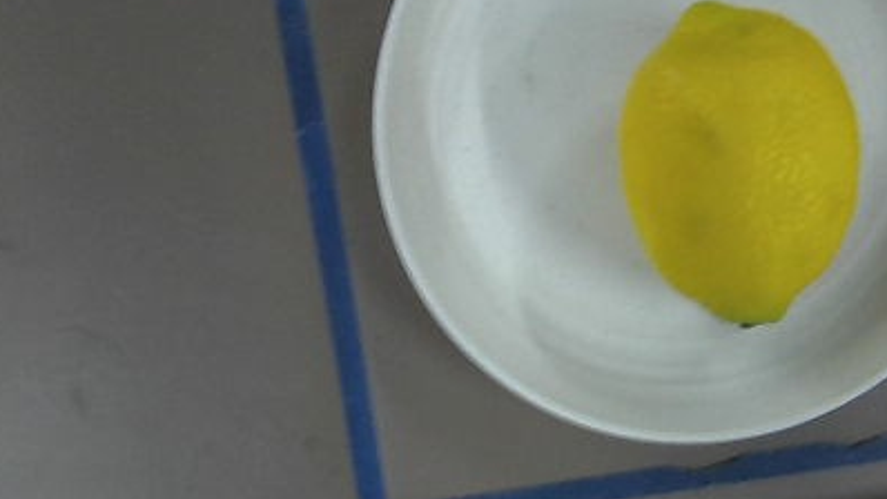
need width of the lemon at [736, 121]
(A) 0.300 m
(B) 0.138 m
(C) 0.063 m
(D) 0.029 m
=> (C) 0.063 m
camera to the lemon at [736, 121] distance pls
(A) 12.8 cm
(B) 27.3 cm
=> (B) 27.3 cm
